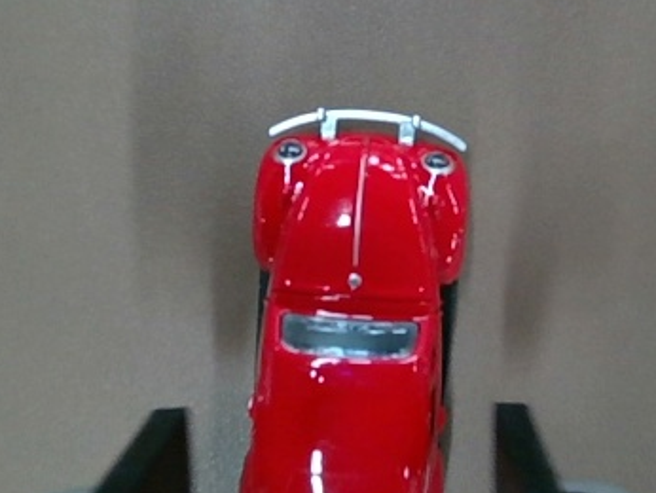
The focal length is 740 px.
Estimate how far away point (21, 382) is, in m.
0.165
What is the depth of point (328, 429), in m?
0.134
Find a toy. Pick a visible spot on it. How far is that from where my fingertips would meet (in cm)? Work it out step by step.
Where the fingertips would meet: at (342, 437), depth ≈ 16.4 cm
Toy: at (347, 361), depth ≈ 13.4 cm
Ahead = object depth − fingertip depth = 13.4 − 16.4 = -3.0 cm
Right of the fingertips ≈ 0.3 cm
Down from the fingertips ≈ -2.6 cm
Distance = √(ahead² + right² + down²) = √((-3.0)² + 0.3² + (-2.6)²) = 4.0 cm
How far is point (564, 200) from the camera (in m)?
0.163
